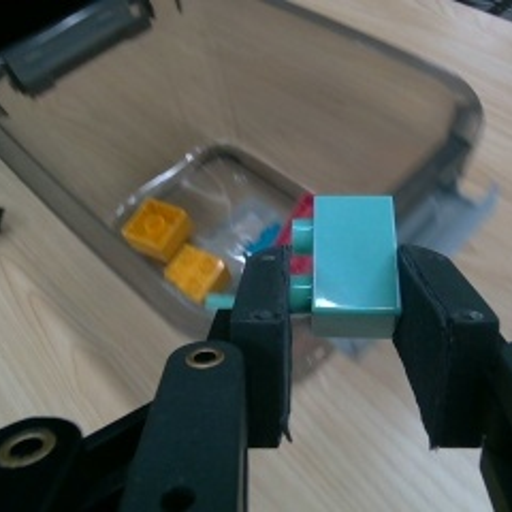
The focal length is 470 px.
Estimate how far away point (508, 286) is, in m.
0.290
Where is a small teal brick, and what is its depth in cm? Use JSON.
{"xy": [355, 308], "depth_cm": 9.2}
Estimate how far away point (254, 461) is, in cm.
24.7
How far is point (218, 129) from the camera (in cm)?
37.0
